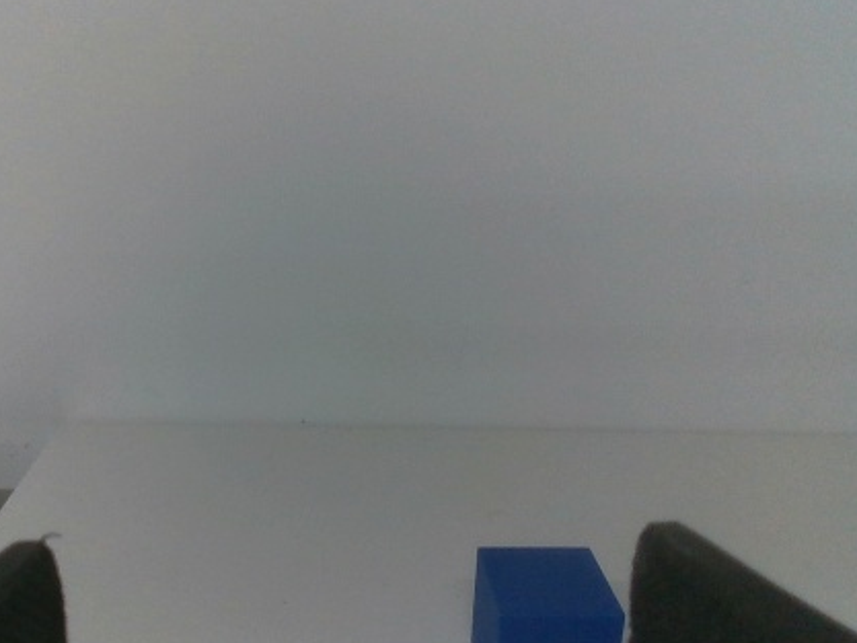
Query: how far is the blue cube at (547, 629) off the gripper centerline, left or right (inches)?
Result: Roughly 3 inches right for the blue cube at (547, 629).
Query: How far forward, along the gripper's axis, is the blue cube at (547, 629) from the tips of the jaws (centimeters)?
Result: That'd be 21 centimeters.
